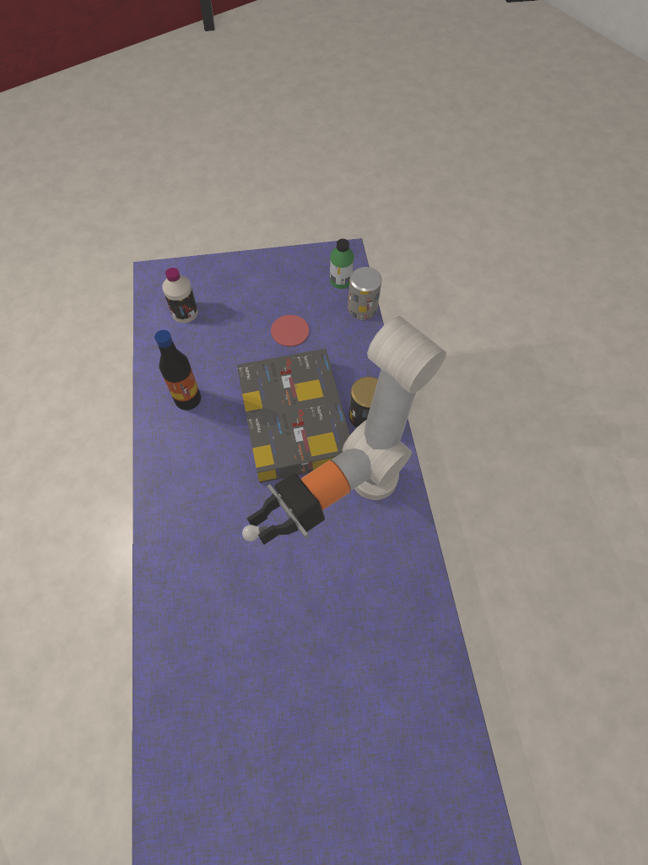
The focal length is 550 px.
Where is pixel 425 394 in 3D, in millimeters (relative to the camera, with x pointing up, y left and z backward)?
(141, -373, -2027)

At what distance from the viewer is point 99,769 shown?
4.853 feet

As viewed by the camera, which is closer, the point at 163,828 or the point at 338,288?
the point at 163,828

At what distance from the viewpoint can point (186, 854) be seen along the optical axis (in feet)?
2.857

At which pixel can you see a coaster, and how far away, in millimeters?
(289, 330), 1335 millimeters

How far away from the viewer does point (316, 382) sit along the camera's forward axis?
120.6cm

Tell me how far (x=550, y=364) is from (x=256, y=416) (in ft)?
4.546

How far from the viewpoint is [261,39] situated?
306.1cm

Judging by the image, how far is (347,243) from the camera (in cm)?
130.4

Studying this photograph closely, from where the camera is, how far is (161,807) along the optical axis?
89.8 cm

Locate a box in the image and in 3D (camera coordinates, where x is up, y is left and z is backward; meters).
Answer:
[292,413], at (0.040, 0.067, -1.169)

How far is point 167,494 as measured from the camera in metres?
1.144

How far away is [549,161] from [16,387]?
8.330 ft

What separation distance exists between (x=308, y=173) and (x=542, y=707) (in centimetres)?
232.2

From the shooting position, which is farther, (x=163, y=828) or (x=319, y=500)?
(x=163, y=828)

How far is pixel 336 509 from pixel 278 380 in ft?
1.008

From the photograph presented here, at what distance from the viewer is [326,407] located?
1.177 metres

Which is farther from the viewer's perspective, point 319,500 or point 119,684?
point 119,684

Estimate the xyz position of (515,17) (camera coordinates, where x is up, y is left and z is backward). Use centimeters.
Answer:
(240.1, -111.1, -319.7)
